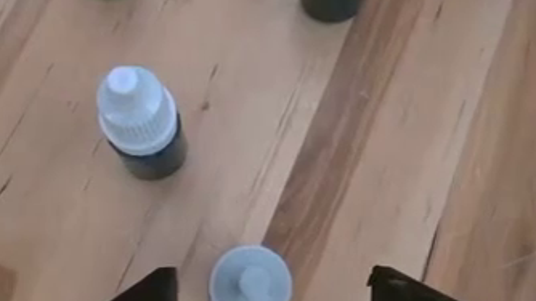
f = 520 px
Prompt: Treating the image as a 2D array with row 0 at the bottom, is the dark bottle at (142, 117) in a lower-numbered row than the white-capped bottle at (251, 287)?
Response: no

Prompt: Sweeping your eyes across from the right edge, would the dark bottle at (142, 117) be seen before or after the midpoint?
Response: after

Prompt: Does the dark bottle at (142, 117) lie within pixel columns 0 to width / 2?
Response: yes

